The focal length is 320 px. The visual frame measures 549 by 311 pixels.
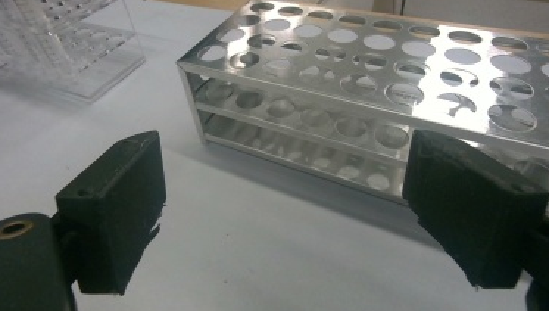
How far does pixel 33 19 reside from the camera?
256 millimetres

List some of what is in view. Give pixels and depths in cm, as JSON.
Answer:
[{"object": "metal tube rack", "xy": [303, 92], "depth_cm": 17.0}]

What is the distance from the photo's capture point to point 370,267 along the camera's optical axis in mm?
181

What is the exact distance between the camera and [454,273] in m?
0.18

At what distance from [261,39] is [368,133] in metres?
0.10

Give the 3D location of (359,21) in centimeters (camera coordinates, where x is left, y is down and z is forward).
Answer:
(-5.9, -9.3, 22.2)

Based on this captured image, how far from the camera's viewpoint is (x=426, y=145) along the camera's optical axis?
0.09 metres

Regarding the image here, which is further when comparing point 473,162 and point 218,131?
point 218,131

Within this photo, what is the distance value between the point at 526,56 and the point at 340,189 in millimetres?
127

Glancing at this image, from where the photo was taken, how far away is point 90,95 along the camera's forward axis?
0.955 ft

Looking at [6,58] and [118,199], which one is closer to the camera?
[118,199]

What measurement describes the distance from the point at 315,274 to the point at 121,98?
9.36 inches

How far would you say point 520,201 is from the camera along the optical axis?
0.217 ft

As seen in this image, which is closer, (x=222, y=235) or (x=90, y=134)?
(x=222, y=235)

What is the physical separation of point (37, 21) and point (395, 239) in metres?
0.32

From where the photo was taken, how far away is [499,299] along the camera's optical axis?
16.7 cm

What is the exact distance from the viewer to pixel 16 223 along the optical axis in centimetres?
6.4

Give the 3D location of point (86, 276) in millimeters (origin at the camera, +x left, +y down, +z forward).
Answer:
(42, 27, 70)
